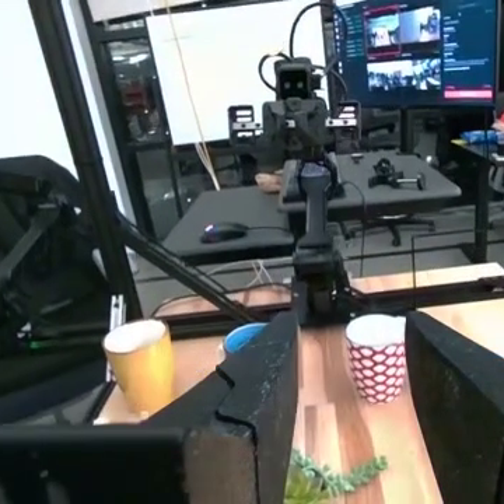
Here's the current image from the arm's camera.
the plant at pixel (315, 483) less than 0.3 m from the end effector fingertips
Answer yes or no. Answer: no
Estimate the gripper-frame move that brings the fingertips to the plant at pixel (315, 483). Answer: left 0.009 m, then down 0.319 m, then forward 0.246 m
